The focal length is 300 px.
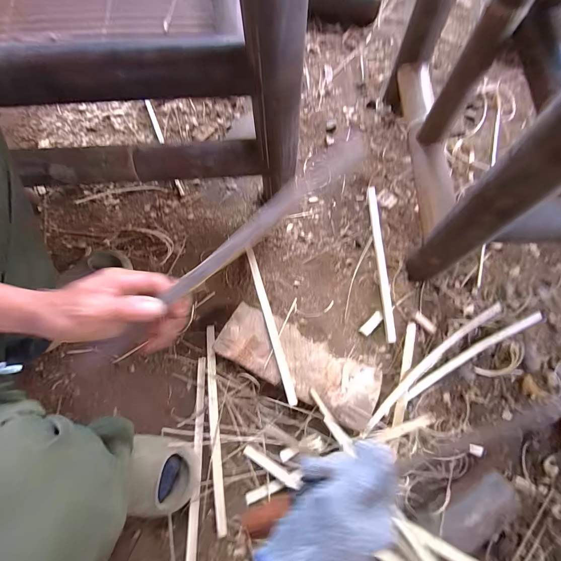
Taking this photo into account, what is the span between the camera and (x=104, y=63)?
0.362m

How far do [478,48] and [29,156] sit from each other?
0.721 metres

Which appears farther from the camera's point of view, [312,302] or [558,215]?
[312,302]

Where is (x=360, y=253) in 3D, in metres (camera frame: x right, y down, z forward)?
(0.169, -0.057, 0.638)

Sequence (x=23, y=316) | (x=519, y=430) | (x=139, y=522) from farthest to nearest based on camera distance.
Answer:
(x=519, y=430), (x=139, y=522), (x=23, y=316)

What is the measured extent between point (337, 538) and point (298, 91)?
0.479 meters

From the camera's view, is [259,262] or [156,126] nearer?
[259,262]

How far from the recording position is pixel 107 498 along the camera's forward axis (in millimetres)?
200

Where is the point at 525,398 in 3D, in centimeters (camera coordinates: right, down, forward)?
(44.9, 21.7, 55.5)

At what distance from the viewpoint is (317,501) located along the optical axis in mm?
260

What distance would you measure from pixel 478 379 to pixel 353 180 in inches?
19.06

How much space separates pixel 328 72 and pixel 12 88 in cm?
69.6

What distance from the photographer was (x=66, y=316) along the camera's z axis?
0.868 feet

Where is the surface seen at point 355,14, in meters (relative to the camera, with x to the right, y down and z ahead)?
(0.201, -0.715, 0.813)

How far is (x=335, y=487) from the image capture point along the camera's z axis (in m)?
0.258

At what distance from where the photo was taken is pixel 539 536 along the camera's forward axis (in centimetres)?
49.5

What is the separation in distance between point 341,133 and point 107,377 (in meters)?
0.766

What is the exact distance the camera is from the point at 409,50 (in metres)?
0.632

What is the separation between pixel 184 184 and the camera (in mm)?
678

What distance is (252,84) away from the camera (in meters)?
0.381

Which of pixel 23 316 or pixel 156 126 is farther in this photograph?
pixel 156 126

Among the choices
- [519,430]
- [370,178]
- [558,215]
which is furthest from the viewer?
[370,178]

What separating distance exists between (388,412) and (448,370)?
14.2 centimetres
